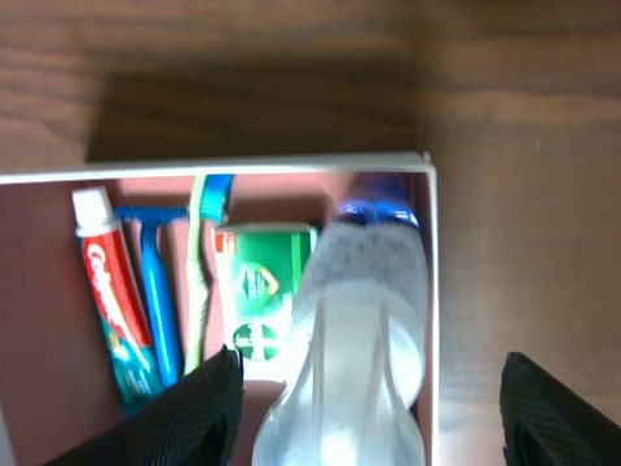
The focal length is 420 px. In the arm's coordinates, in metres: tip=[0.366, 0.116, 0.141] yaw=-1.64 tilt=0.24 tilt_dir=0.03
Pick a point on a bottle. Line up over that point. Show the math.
Bottle: pixel (340, 421)
Spot straight below the gripper: (369, 385)
Error right in the image ~ -0.005 m
Error up in the image ~ 0.002 m
Image right, in the arm's axes = (cos(yaw), sin(yaw)) = (cos(-1.64), sin(-1.64)) = (-0.069, -0.998)
Image up, in the arm's axes = (-sin(yaw), cos(yaw)) = (0.998, -0.069)
Move = error right * image right + error up * image up = -0.005 * (-0.069, -0.998) + 0.002 * (0.998, -0.069) = (0.002, 0.005) m
New position = tip + move = (0.366, 0.116) + (0.002, 0.005) = (0.368, 0.121) m
Distance to move = sqrt(0.002**2 + 0.005**2) = 0.005 m
Lined up to begin with (within 0.02 m)? 0.005 < 0.02, so yes
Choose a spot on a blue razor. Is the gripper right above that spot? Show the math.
Blue razor: pixel (154, 218)
Spot straight below the gripper: (369, 385)
Error right in the image ~ -0.123 m
Error up in the image ~ 0.015 m
Image right, in the arm's axes = (cos(yaw), sin(yaw)) = (cos(-1.64), sin(-1.64)) = (-0.069, -0.998)
Image up, in the arm's axes = (-sin(yaw), cos(yaw)) = (0.998, -0.069)
Move = error right * image right + error up * image up = -0.123 * (-0.069, -0.998) + 0.015 * (0.998, -0.069) = (0.023, 0.122) m
New position = tip + move = (0.366, 0.116) + (0.023, 0.122) = (0.389, 0.238) m
Distance to move = sqrt(0.023**2 + 0.122**2) = 0.124 m
Lined up (within 0.02 m)? 0.124 >= 0.02, so no
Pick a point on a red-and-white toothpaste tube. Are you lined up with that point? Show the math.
Red-and-white toothpaste tube: pixel (105, 254)
Spot straight below the gripper: (369, 385)
Error right in the image ~ -0.148 m
Error up in the image ~ -0.004 m
Image right, in the arm's axes = (cos(yaw), sin(yaw)) = (cos(-1.64), sin(-1.64)) = (-0.069, -0.998)
Image up, in the arm's axes = (-sin(yaw), cos(yaw)) = (0.998, -0.069)
Move = error right * image right + error up * image up = -0.148 * (-0.069, -0.998) + (-0.004) * (0.998, -0.069) = (0.006, 0.148) m
New position = tip + move = (0.366, 0.116) + (0.006, 0.148) = (0.372, 0.264) m
Distance to move = sqrt(0.006**2 + 0.148**2) = 0.148 m
Lined up (within 0.02 m)? 0.148 >= 0.02, so no
